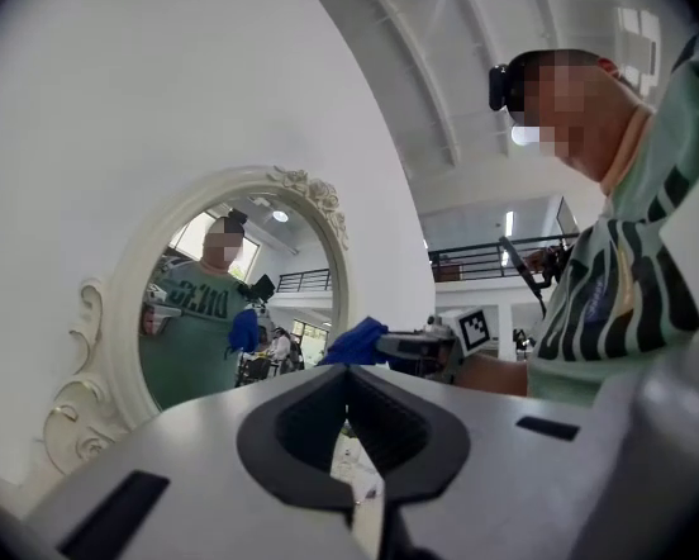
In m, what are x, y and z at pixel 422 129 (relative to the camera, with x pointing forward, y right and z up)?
(3.803, 1.828, 3.696)

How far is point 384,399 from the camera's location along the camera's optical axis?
0.08 meters

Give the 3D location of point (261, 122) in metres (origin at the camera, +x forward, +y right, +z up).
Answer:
(0.351, -0.211, 0.379)

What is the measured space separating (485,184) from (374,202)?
17.723 ft

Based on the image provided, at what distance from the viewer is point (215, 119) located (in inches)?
10.31

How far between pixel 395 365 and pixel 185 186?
0.44 metres

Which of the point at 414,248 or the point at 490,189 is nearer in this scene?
the point at 414,248

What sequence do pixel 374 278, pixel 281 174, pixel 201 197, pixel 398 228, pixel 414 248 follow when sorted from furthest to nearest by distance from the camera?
pixel 414 248 > pixel 398 228 > pixel 374 278 > pixel 281 174 > pixel 201 197

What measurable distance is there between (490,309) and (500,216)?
314.4 centimetres

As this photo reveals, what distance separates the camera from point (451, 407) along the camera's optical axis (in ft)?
0.20

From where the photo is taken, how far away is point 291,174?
39.1 centimetres

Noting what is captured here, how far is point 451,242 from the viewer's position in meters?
5.40

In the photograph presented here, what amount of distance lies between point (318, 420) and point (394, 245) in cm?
97.9

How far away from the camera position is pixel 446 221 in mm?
5166

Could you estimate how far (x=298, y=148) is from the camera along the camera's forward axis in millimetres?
451

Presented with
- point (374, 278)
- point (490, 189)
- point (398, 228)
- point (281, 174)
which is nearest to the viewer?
point (281, 174)

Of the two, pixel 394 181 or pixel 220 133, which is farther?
pixel 394 181

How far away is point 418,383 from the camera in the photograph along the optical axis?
86 millimetres

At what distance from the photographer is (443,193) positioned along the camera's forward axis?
4761 mm

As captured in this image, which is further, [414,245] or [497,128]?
[497,128]

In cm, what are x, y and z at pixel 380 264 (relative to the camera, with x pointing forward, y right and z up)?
(80.4, 13.2, 6.7)

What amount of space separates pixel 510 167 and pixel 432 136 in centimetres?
239.7

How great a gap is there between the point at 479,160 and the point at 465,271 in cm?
332.8
